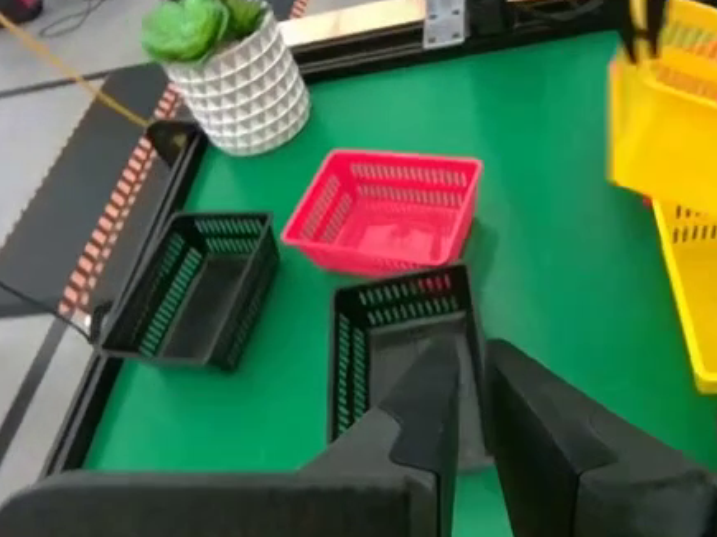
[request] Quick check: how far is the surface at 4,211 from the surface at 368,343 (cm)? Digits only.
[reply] 255.7
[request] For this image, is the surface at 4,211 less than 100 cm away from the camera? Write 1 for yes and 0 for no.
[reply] 0
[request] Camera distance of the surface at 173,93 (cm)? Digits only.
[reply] 263.0
